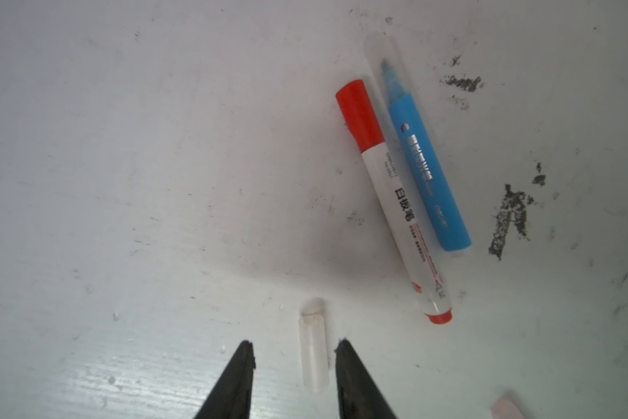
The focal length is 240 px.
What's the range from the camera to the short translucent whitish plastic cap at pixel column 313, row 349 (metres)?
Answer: 0.148
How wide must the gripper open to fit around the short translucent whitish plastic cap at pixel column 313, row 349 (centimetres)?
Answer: 1.6
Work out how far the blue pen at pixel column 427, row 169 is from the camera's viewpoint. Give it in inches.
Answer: 5.8
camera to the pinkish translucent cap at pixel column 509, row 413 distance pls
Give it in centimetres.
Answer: 15.7
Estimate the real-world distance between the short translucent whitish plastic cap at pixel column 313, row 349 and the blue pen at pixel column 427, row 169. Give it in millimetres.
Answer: 124
